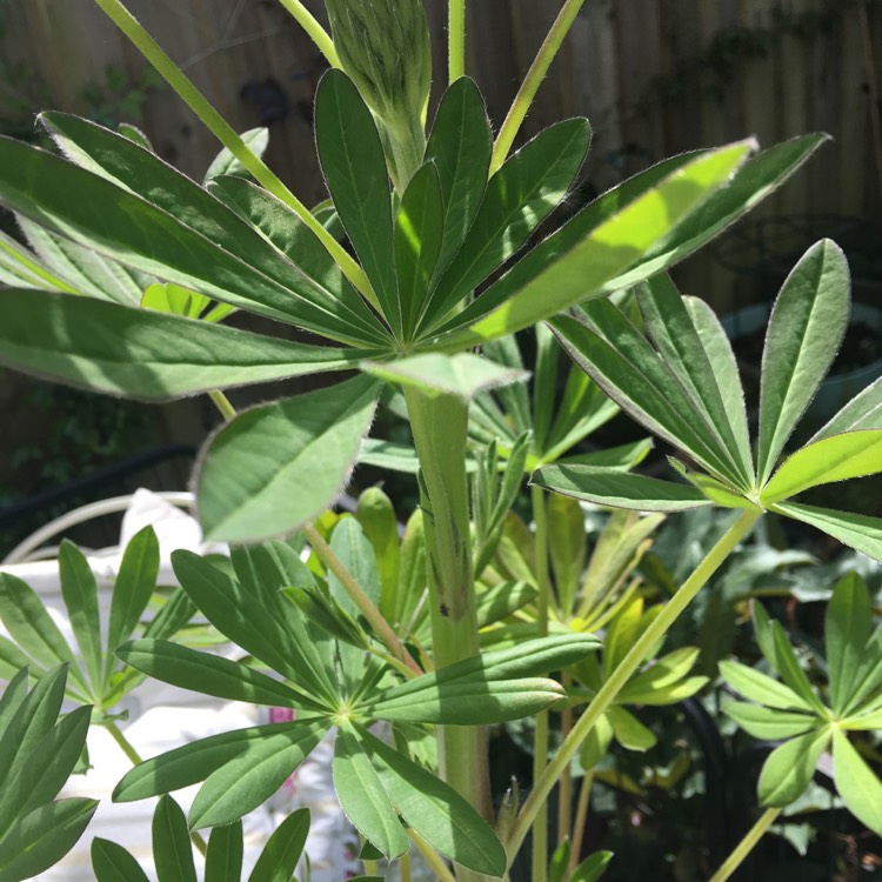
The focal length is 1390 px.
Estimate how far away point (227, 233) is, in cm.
32.4
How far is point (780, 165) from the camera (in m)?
0.31
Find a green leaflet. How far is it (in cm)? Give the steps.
Location: (597, 252)
Opposite edges: (452, 348), (753, 148)
Span in the image = sqrt((753 - 452)**2 + (348 - 148)**2) = 361 px
Physical span ~ 6.6 cm
Depth = focal length * physical span / span in the image = 1390 * 6.6 / 361 = 25.4 cm
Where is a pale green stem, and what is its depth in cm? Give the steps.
Location: (450, 578)
Opposite edges: (436, 398), (475, 877)
Span in the image = sqrt((475 - 436)**2 + (877 - 398)**2) = 481 px
Physical span ~ 12.4 cm
Depth = focal length * physical span / span in the image = 1390 * 12.4 / 481 = 35.8 cm
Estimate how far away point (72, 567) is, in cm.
45.5
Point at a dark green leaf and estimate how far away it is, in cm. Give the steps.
Location: (358, 182)
Opposite edges: (329, 72), (398, 335)
Span in the image = sqrt((398 - 329)**2 + (335 - 72)**2) = 272 px
Physical span ~ 6.8 cm
Depth = focal length * physical span / span in the image = 1390 * 6.8 / 272 = 34.8 cm
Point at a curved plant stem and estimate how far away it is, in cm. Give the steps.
Location: (626, 674)
Opposite edges: (506, 850), (753, 508)
Span in the image = sqrt((753 - 506)**2 + (850 - 508)**2) = 422 px
Physical span ~ 11.2 cm
Depth = focal length * physical span / span in the image = 1390 * 11.2 / 422 = 36.9 cm
